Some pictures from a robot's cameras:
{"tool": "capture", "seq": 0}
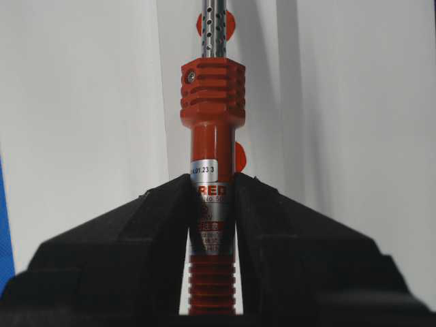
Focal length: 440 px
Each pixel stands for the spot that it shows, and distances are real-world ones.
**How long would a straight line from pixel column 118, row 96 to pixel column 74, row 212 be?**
Around 2.6 inches.

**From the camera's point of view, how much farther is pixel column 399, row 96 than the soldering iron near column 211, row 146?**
Around 3.1 inches.

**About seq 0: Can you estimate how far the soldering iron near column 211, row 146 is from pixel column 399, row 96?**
Around 5.1 inches.

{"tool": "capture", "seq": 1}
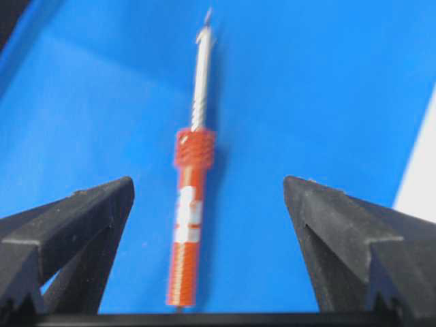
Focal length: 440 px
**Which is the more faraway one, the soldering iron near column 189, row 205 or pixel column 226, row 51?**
Pixel column 226, row 51.

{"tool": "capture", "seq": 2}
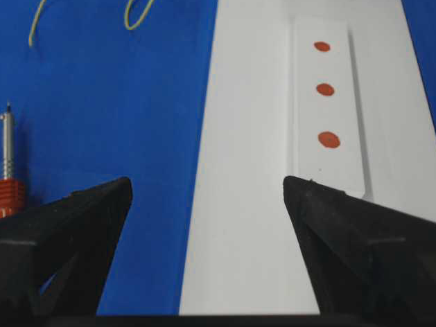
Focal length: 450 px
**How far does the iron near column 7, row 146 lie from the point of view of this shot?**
Around 14.3 inches.

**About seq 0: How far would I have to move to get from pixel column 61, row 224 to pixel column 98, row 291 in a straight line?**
Around 7.1 inches.

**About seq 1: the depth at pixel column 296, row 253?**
Around 11.0 inches.

